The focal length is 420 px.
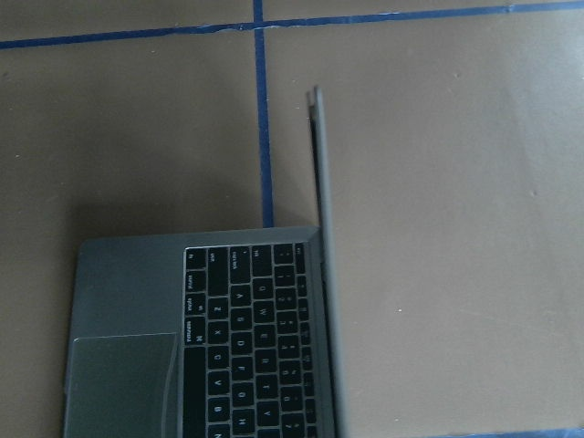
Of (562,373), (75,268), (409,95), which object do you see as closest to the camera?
(562,373)

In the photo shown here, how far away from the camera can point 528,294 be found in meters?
0.352

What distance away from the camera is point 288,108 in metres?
0.413

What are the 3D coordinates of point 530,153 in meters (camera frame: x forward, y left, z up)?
(0.390, -0.219, 0.062)

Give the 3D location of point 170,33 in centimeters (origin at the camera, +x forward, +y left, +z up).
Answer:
(44.4, 12.8, 19.7)

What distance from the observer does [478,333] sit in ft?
1.126

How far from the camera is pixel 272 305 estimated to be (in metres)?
0.348

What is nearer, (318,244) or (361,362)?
(361,362)

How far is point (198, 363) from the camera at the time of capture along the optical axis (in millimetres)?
337

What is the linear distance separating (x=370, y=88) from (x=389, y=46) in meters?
0.054

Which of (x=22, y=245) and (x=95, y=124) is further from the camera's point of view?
(x=95, y=124)

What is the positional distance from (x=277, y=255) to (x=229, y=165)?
100 mm

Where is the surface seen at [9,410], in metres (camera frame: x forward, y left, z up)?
(0.337, 0.226, -0.151)

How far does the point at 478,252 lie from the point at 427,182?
0.245 ft

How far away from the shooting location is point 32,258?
0.375 metres

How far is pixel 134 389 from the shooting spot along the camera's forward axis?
13.18 inches

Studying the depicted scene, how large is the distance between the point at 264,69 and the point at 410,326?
0.281 m

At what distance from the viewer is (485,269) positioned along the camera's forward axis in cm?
35.9

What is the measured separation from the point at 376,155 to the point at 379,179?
2.4 cm

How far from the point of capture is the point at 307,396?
0.328 metres

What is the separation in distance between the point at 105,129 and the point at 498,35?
0.405 meters

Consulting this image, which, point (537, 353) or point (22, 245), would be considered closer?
point (537, 353)

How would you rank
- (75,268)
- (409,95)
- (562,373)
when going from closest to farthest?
(562,373)
(75,268)
(409,95)
